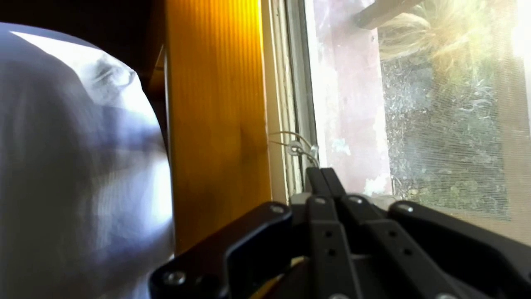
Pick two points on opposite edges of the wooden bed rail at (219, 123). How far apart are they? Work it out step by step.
Physical size ≈ 6.1 cm
Edges: (169, 126), (265, 121)
Size in pixels = √((265 − 169)² + (126 − 121)²) = 96 px
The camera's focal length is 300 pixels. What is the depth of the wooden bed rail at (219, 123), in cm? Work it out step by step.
Depth = focal length × physical size / size in pixels = 300 × 6.1 / 96 = 19.1 cm
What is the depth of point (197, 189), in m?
0.182
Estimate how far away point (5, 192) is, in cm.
22.5
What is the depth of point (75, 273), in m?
0.242
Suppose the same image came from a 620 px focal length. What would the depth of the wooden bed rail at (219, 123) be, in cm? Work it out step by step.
Depth = focal length × physical size / size in pixels = 620 × 6.1 / 96 = 39.4 cm
